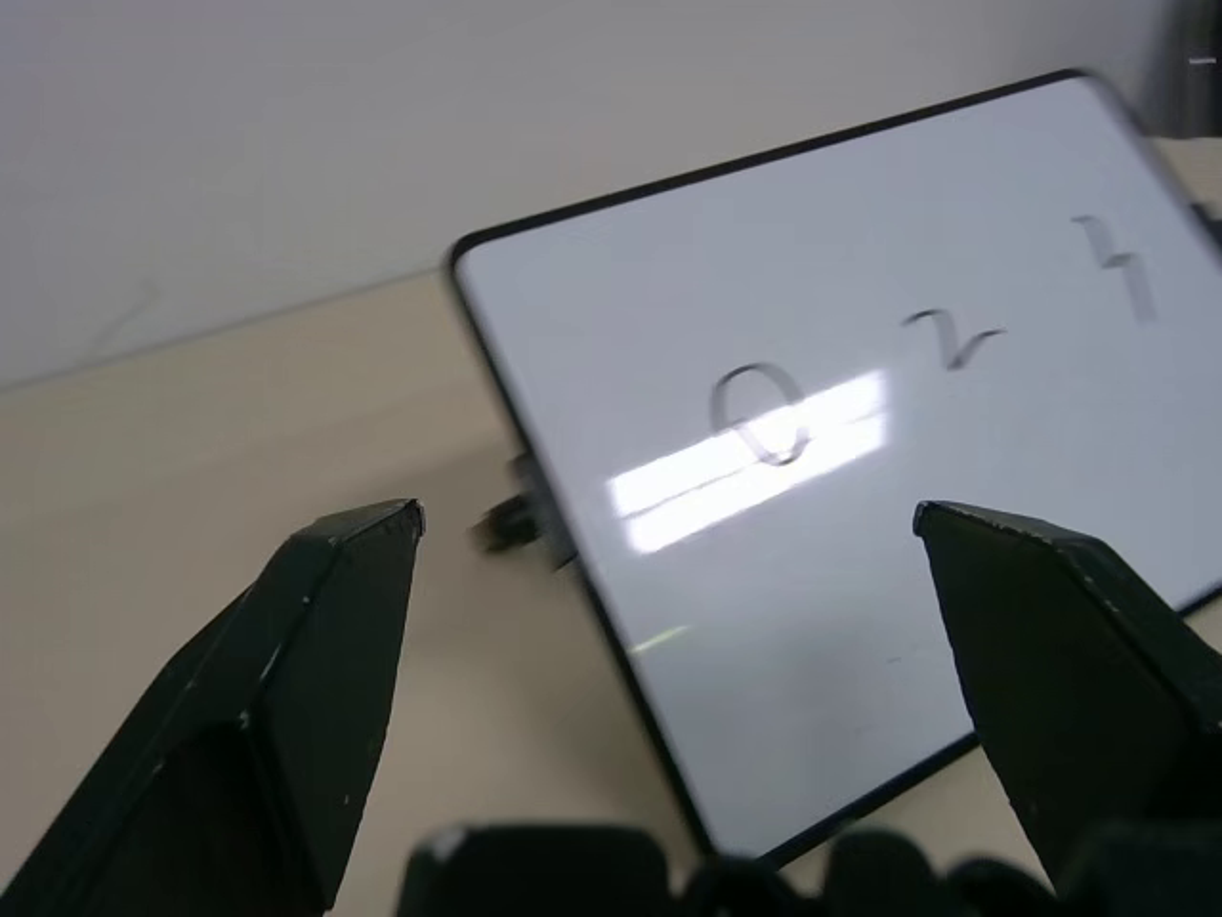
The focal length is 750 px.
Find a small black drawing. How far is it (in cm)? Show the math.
Pixel: (1127, 262)
Endpoints: (1088, 216), (1154, 310)
Span in the image = √((1154 − 1088)² + (310 − 216)²) = 115 px
True span ≈ 4.1 cm
Depth = focal length × true span / span in the image = 750 × 4.1 / 115 = 26.7 cm
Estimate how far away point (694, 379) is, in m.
0.22
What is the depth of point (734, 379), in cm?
22.3
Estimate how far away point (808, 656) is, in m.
0.20
